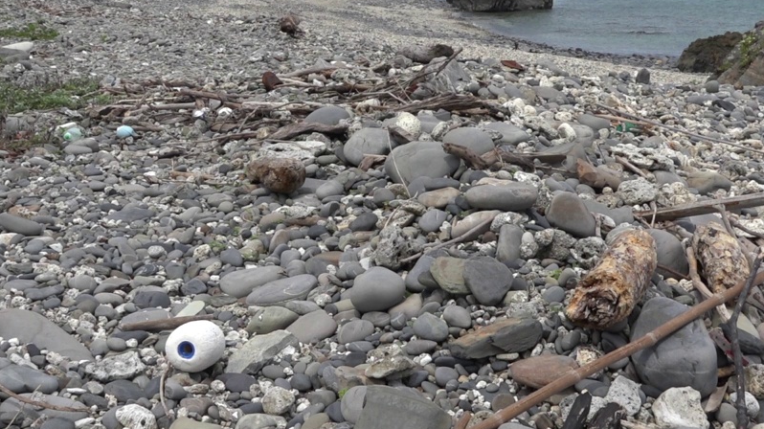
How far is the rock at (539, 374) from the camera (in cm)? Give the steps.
Opposite edges: (513, 379), (573, 359)
Real size: about 28.4 cm
Size in the image = sqrt((573 - 513)^2 + (379 - 359)^2) = 63 px
Focal length: about 730 px
Distance from the camera = focal length * real size / size in the image = 730 * 28.4 / 63 = 329.1 cm
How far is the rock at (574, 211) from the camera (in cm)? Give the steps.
Opposite edges: (545, 216), (594, 216)
Real size: about 28.6 cm
Size in the image = 594 - 545 = 49 px
Distance from the camera = focal length * real size / size in the image = 730 * 28.6 / 49 = 426.1 cm
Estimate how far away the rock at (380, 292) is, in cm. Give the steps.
Opposite edges: (347, 292), (406, 292)
Real size: about 31.0 cm
Size in the image = 406 - 347 = 59 px
Distance from the camera = focal length * real size / size in the image = 730 * 31.0 / 59 = 383.6 cm
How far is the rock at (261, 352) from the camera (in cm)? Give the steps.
Opposite edges: (226, 373), (287, 331)
Real size: about 36.6 cm
Size in the image = sqrt((287 - 226)^2 + (373 - 331)^2) = 74 px
Distance from the camera = focal length * real size / size in the image = 730 * 36.6 / 74 = 361.1 cm
